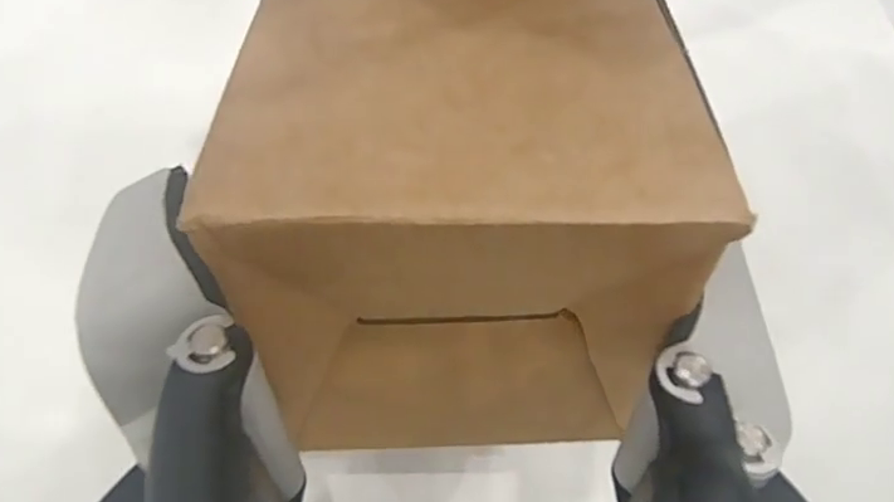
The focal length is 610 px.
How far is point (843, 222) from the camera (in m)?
0.27
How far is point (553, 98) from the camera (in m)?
0.10
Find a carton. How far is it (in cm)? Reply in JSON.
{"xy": [464, 108], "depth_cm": 10.0}
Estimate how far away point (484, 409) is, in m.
0.12
